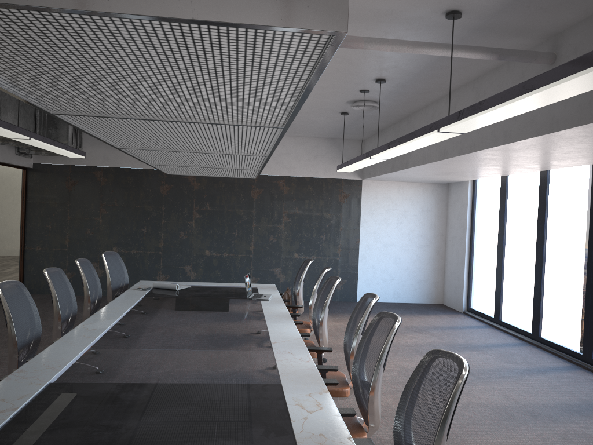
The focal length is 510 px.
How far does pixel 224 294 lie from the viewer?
6.36m

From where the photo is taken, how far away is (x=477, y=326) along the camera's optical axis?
8729 millimetres

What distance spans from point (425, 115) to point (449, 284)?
15.3 ft

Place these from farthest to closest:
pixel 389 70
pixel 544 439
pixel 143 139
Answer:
pixel 389 70 → pixel 544 439 → pixel 143 139

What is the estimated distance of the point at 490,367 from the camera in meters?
6.34

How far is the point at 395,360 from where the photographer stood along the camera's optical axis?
643cm

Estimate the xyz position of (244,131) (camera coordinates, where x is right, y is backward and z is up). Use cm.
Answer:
(-34, -336, 60)

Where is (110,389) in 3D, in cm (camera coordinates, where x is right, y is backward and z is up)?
(-106, -293, -95)

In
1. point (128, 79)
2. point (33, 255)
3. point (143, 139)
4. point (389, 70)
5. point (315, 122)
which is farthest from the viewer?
point (33, 255)

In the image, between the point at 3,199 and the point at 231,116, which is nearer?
the point at 231,116

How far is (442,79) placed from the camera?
5.73m

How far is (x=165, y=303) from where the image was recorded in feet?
18.4

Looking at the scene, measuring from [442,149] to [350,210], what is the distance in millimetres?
4243

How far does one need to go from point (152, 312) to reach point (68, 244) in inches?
227

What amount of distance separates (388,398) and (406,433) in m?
2.76

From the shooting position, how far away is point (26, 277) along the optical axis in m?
9.94

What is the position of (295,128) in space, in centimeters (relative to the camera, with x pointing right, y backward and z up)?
(-3, -952, 173)

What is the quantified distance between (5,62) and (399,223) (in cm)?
942

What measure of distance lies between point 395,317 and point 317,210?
24.1ft

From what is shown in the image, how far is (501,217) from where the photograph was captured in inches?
346

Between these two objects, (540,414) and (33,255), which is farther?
(33,255)

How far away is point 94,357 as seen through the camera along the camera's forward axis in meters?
3.52

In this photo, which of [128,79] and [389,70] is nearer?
[128,79]
